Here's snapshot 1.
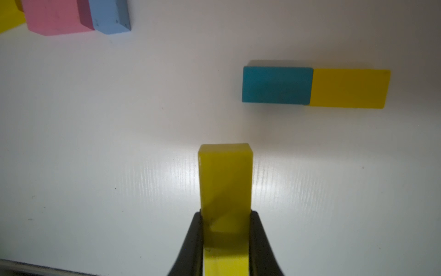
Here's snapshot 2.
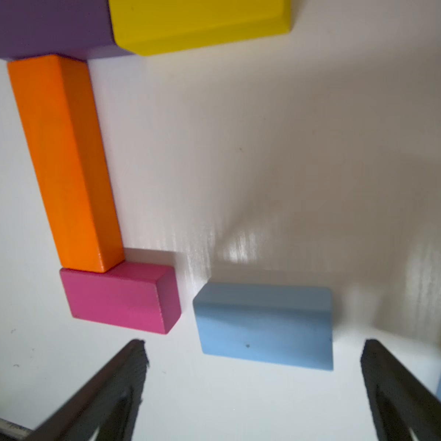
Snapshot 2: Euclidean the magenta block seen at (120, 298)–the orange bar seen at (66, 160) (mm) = 65
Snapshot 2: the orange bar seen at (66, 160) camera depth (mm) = 109
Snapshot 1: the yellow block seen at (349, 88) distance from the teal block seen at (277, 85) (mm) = 61
